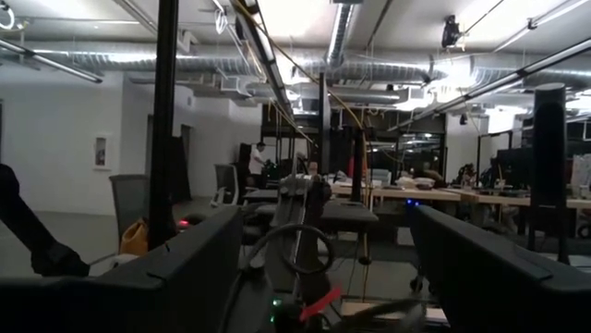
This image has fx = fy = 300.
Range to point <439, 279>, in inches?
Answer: 3 inches
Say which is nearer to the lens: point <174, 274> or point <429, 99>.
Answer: point <174, 274>
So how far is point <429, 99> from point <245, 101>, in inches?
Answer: 135 inches
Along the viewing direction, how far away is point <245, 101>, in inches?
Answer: 232 inches
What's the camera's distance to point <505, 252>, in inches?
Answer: 3 inches
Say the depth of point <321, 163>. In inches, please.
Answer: 45 inches
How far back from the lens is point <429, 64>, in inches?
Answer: 176 inches
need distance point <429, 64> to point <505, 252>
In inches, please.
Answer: 199 inches
